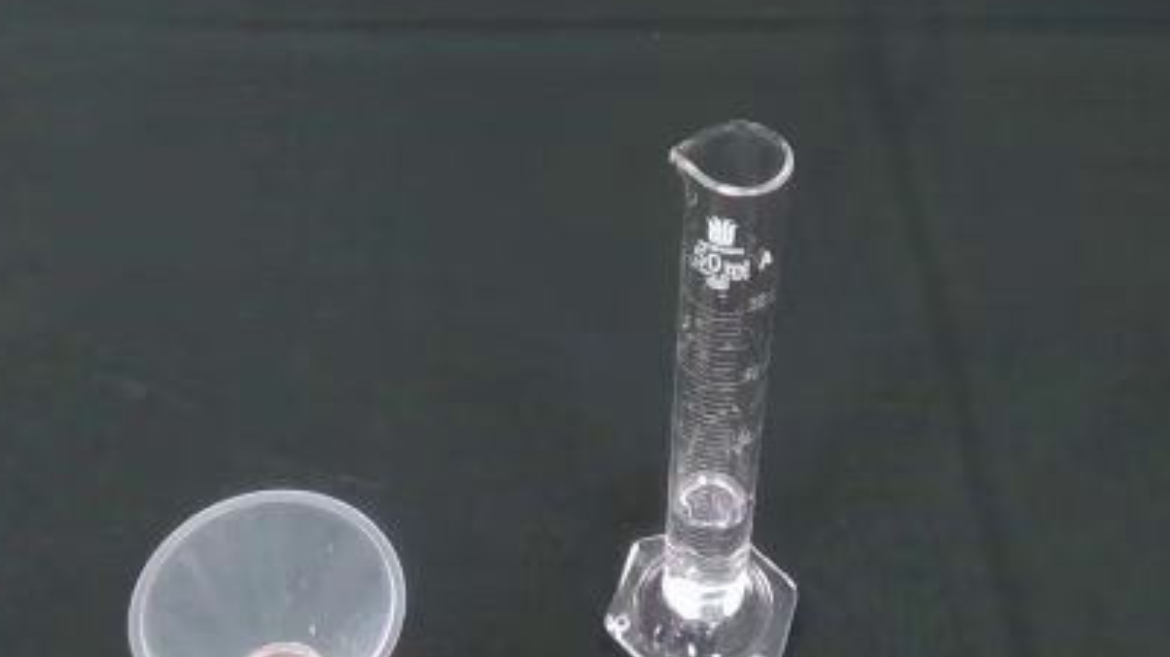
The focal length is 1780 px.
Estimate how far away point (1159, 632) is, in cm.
57.2
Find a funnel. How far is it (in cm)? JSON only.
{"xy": [266, 617], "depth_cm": 44.2}
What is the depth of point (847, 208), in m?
0.714
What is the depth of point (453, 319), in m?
0.665
